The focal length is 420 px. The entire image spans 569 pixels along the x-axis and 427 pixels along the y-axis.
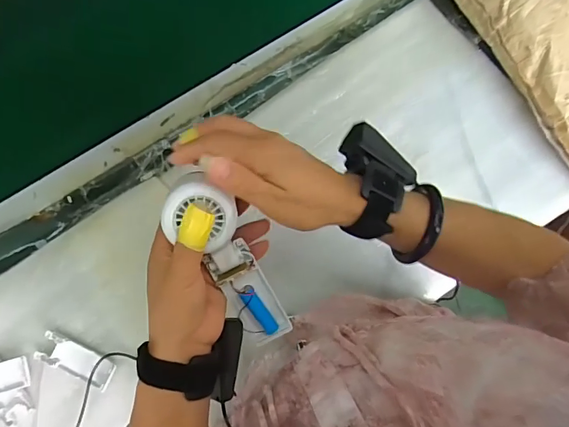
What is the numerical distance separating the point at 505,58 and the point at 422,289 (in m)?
0.36

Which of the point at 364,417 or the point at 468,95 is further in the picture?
the point at 468,95

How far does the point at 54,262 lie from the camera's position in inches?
22.48

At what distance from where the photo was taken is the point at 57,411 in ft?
1.79

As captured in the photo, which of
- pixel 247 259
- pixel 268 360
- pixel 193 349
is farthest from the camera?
pixel 268 360

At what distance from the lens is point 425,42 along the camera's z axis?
0.63m

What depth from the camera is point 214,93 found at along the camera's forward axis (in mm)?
619

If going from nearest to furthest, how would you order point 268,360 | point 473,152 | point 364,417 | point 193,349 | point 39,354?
1. point 364,417
2. point 193,349
3. point 268,360
4. point 39,354
5. point 473,152

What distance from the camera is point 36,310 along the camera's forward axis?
1.840ft

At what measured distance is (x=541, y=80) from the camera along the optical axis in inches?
22.50

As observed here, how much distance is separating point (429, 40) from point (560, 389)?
1.804 feet

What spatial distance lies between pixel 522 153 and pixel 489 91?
10.1cm

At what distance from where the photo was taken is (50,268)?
0.57m

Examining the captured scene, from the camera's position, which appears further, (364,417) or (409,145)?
(409,145)

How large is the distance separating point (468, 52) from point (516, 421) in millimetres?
557

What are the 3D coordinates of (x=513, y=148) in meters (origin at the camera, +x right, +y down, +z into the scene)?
(0.326, -0.093, 0.594)

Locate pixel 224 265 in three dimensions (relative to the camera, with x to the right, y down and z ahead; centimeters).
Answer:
(-5.1, 4.4, 35.1)

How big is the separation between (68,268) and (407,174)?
1.522 feet

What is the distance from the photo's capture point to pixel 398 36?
63.0cm

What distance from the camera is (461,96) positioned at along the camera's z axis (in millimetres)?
607

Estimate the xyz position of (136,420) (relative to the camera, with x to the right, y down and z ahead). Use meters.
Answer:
(-0.113, 0.159, 0.320)

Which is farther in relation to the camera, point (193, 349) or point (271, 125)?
point (271, 125)

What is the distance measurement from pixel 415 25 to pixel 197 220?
513mm
